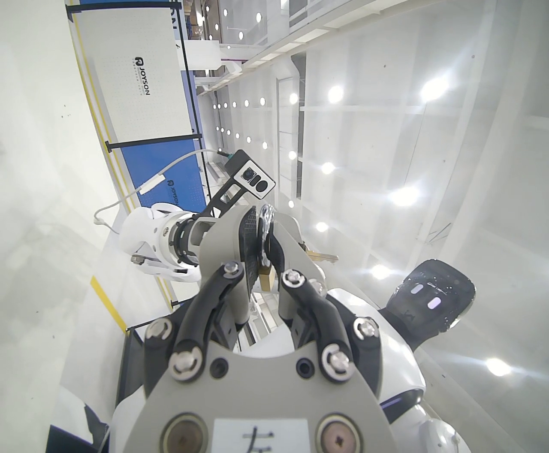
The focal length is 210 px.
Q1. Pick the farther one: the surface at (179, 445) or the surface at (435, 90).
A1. surface at (435, 90)

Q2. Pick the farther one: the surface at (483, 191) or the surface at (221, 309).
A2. surface at (483, 191)

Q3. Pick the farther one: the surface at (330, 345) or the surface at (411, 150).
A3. surface at (411, 150)

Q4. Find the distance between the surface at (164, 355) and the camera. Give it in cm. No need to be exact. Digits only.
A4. 6

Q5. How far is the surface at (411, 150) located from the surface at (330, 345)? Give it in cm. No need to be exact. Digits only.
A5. 444

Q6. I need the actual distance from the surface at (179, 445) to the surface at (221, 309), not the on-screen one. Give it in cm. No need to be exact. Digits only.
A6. 4

